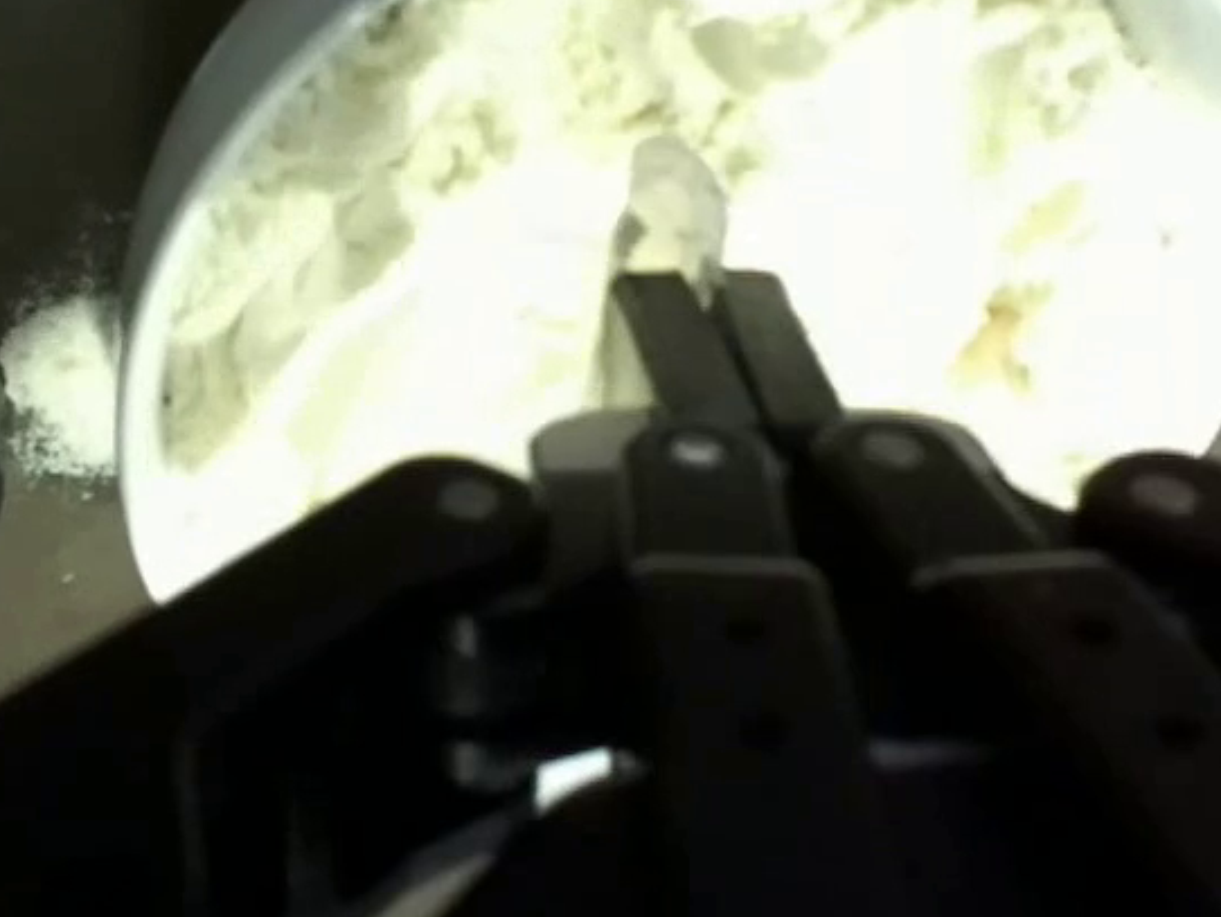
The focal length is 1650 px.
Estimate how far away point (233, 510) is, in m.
0.220
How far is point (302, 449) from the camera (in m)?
0.222
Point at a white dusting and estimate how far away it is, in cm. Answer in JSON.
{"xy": [55, 352], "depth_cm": 28.0}
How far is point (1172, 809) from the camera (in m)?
0.081
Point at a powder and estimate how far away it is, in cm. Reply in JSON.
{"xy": [816, 14], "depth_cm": 20.2}
